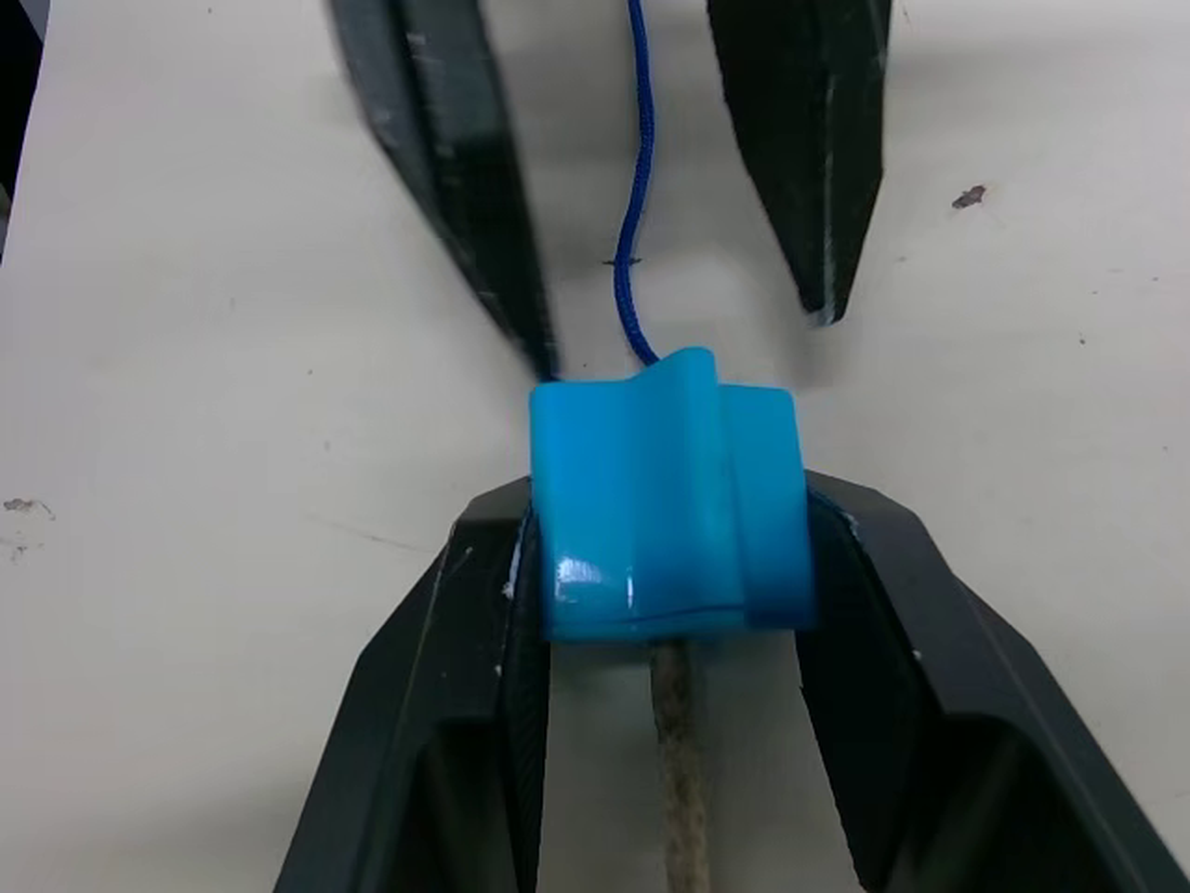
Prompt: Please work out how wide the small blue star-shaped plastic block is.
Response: Close to 0.031 m.

